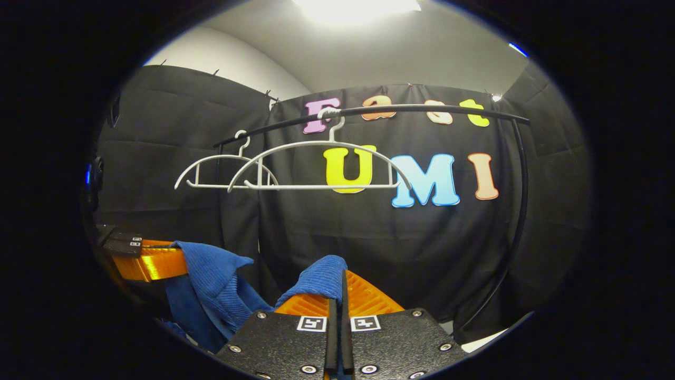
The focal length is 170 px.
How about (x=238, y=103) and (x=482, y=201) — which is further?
(x=238, y=103)

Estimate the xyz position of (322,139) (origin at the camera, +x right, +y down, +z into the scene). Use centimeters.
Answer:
(-9.5, -38.3, 100.5)

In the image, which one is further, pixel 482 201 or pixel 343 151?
pixel 343 151

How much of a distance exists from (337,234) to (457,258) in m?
0.649

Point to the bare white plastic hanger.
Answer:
(316, 165)

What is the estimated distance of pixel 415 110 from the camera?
251 millimetres

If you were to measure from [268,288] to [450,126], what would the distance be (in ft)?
5.265

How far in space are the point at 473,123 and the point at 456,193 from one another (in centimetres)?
54.1

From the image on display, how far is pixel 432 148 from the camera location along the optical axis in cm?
77.3

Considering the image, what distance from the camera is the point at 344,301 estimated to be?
88 millimetres

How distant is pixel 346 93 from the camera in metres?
1.016

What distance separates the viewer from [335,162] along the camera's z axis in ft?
3.122

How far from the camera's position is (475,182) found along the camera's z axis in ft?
2.163

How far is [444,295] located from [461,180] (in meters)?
0.708

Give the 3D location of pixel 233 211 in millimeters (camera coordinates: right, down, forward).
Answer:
(-609, 118, 844)

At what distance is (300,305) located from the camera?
0.272ft

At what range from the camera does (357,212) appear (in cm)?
81.3

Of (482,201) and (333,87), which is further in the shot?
(333,87)
